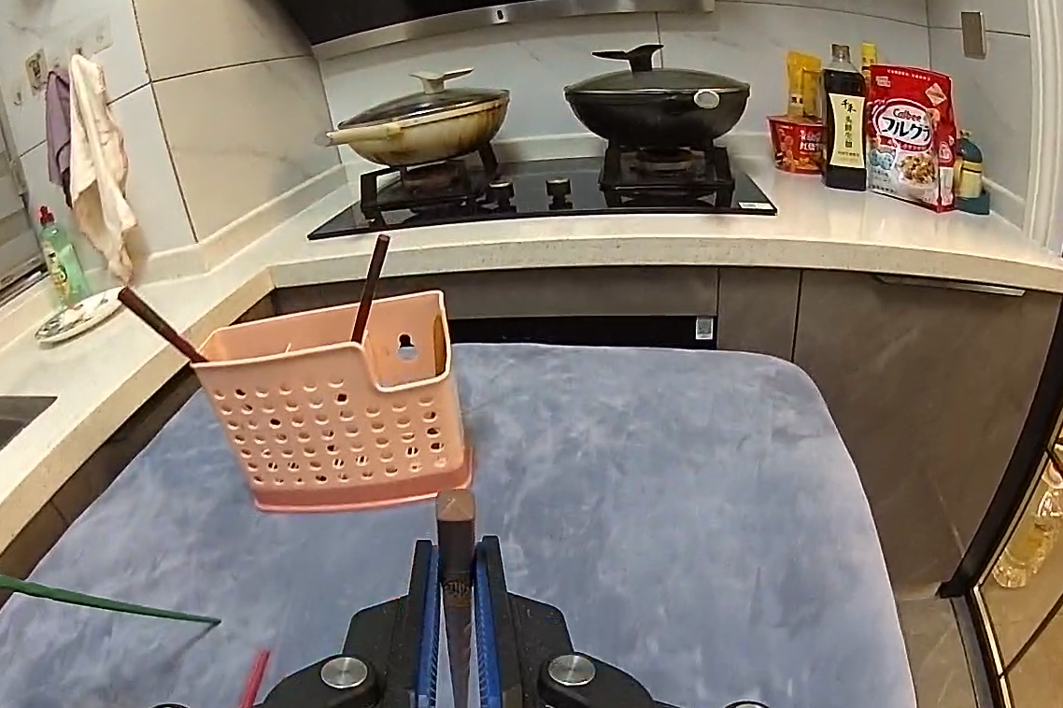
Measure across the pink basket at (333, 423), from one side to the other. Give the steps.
True size ≈ 15.9 cm
Opposite edges: (314, 311), (348, 509)
Apparent size = √((348 - 314)² + (509 - 311)²) = 201 px
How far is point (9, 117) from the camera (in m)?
0.821
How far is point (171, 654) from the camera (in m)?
0.353
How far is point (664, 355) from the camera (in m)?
0.576
